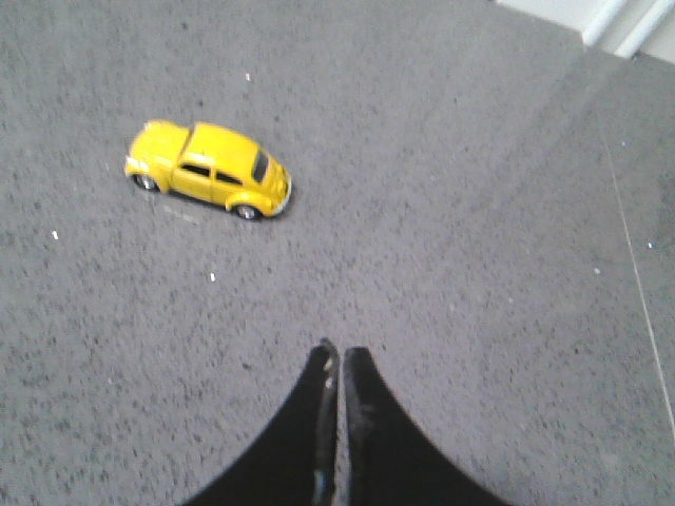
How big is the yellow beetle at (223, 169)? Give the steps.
Real size ~ 10.9 cm
Opposite edges: (133, 143), (291, 189)
Size in pixels = sqrt((291 - 133)**2 + (189 - 143)**2) = 165 px
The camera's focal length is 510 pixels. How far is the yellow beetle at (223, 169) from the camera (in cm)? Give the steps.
Distance = focal length * real size / size in pixels = 510 * 10.9 / 165 = 33.7 cm
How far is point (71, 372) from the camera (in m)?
0.279
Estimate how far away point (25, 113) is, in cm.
36.1
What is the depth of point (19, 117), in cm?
35.8
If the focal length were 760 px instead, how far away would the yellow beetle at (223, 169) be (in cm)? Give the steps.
Distance = focal length * real size / size in pixels = 760 * 10.9 / 165 = 50.2 cm
